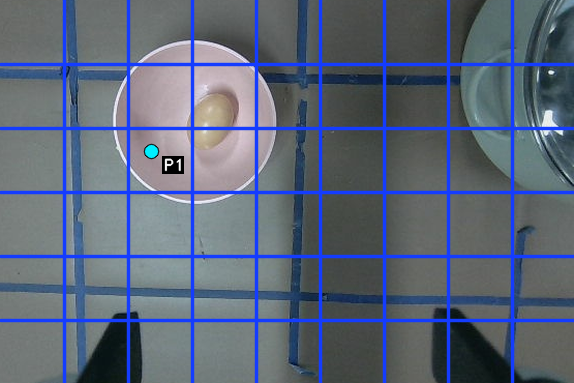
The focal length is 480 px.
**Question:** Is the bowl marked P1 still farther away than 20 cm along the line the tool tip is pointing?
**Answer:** Yep

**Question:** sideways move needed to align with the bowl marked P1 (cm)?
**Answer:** 10.7 cm to the left

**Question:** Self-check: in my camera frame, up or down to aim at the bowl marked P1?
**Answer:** Up

